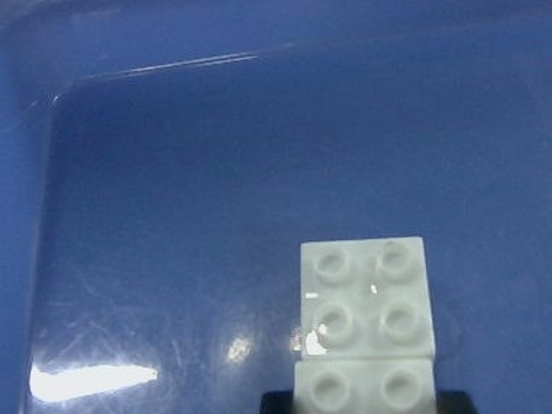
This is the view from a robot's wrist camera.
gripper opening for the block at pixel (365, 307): 3.1 centimeters
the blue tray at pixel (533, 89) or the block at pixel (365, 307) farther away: the blue tray
